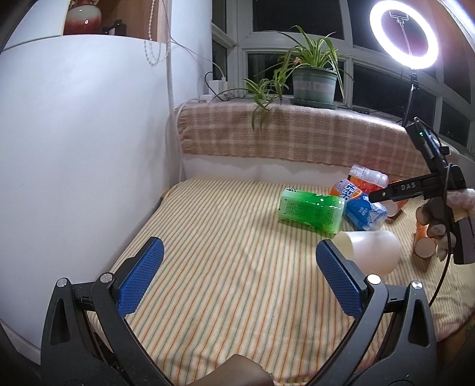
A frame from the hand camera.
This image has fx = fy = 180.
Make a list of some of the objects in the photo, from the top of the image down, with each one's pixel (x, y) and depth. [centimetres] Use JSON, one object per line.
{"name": "green potted plant", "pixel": [313, 65], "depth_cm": 39.2}
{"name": "white power adapter", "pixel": [218, 89], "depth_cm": 57.9}
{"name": "clear jar with red contents", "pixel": [368, 180], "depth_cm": 33.3}
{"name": "green plastic package", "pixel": [324, 213], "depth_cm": 27.8}
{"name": "blue plastic package", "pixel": [363, 215], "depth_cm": 27.0}
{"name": "white plastic cup", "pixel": [378, 252], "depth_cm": 17.2}

